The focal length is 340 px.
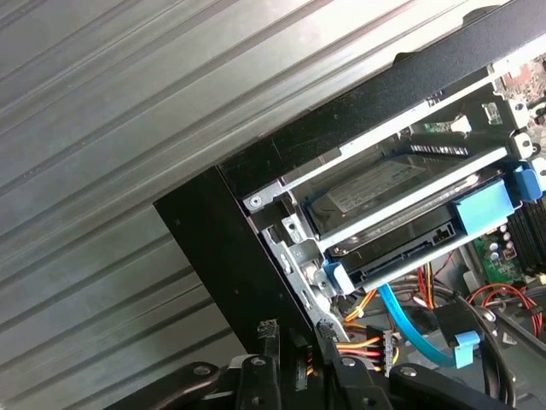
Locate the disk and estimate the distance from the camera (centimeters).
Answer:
(384, 191), 22.4 centimeters

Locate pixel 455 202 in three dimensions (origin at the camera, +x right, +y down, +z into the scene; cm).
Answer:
(9.4, -0.3, 17.1)

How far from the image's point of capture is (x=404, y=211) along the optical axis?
7.11 inches

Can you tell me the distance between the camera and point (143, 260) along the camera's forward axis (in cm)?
34.5

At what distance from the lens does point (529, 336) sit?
0.276m

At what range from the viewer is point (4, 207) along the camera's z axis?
333 millimetres

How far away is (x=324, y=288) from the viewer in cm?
17.9

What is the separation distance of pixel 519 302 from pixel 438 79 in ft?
0.893

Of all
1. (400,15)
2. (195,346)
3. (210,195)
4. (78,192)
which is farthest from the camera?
(195,346)

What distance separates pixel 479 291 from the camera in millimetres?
317

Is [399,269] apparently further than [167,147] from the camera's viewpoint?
No

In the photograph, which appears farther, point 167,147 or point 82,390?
point 82,390

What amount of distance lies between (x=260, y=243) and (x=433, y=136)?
166 mm

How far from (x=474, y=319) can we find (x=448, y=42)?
0.114 metres

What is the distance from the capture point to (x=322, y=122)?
0.146m

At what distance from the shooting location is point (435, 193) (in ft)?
0.587

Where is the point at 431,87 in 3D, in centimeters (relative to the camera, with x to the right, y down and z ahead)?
(6.8, -5.2, 14.4)

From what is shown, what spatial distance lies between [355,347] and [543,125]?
0.913 feet
